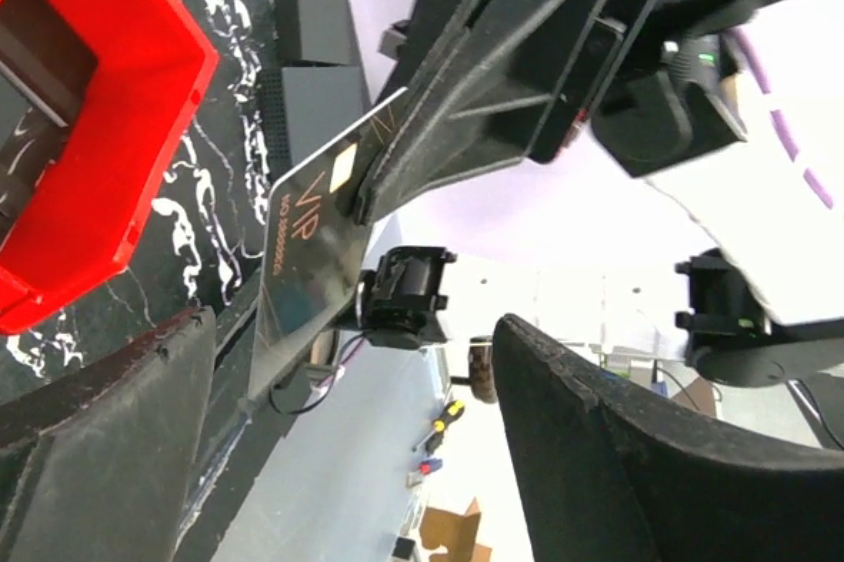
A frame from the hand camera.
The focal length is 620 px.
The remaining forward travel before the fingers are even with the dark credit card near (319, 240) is 0.021 meters.
